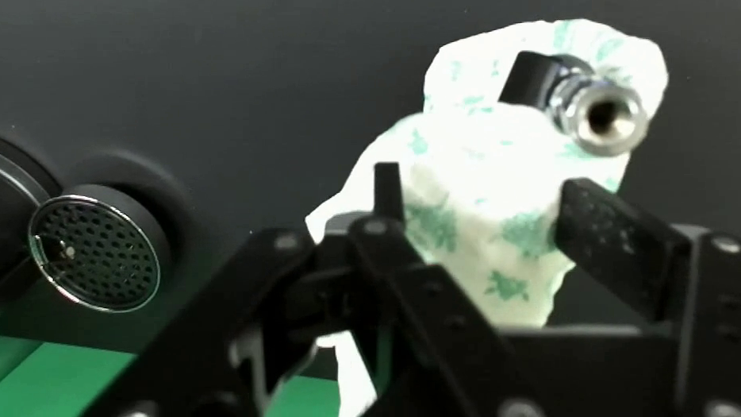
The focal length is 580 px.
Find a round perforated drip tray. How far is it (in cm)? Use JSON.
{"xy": [99, 245], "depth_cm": 36.9}
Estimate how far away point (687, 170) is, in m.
0.319
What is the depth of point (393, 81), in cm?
32.4
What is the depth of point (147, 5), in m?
0.328
